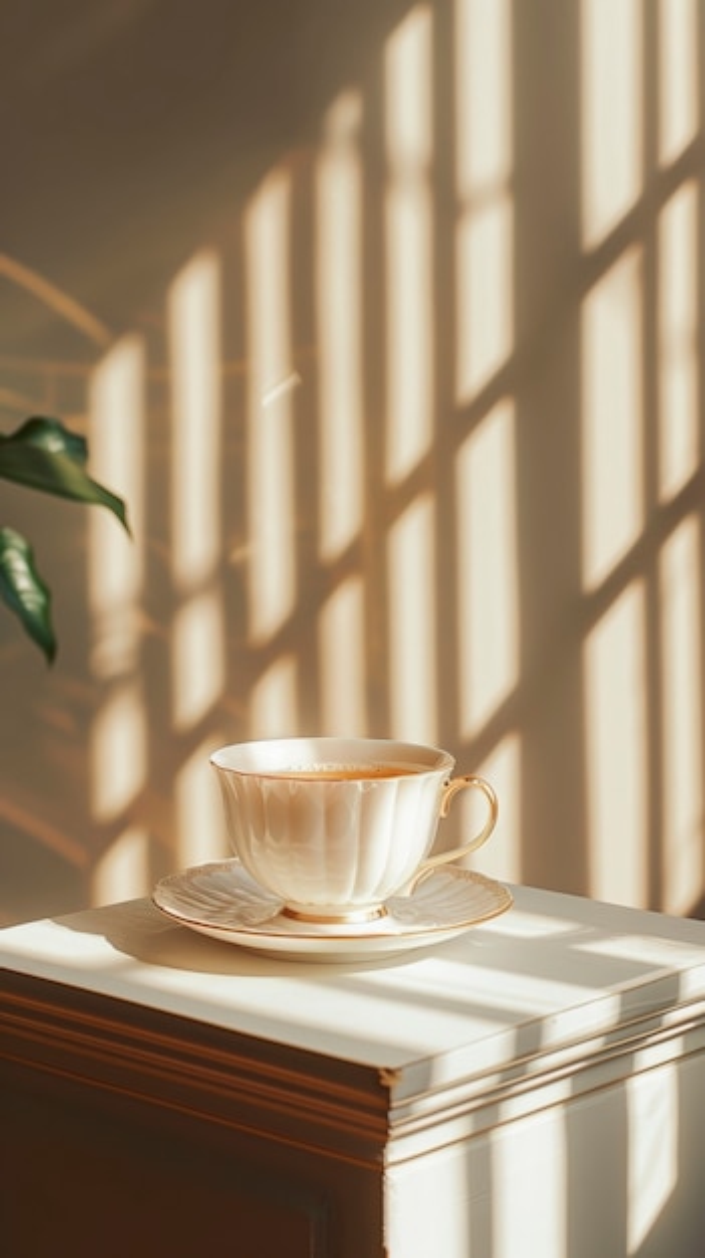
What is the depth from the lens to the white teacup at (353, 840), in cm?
117.2
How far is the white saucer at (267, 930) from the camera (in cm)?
121.1
